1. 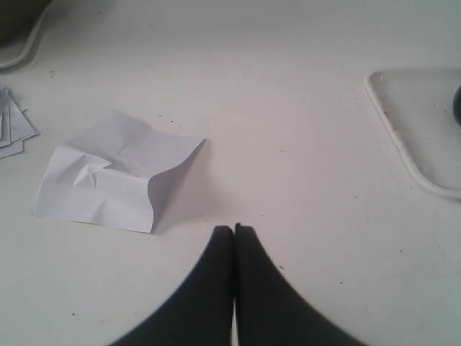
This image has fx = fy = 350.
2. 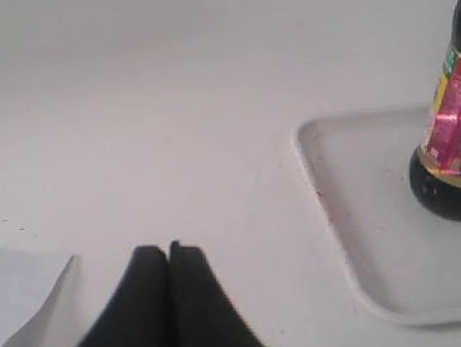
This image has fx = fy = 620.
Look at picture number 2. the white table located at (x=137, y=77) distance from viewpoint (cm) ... 58
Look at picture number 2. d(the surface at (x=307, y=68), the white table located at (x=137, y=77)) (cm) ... 16
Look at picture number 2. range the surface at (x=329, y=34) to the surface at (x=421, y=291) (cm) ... 30
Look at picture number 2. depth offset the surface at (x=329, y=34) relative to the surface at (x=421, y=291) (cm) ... 20
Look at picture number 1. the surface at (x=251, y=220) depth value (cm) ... 28
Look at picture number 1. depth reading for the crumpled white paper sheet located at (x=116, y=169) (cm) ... 29
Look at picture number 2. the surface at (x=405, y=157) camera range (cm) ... 52
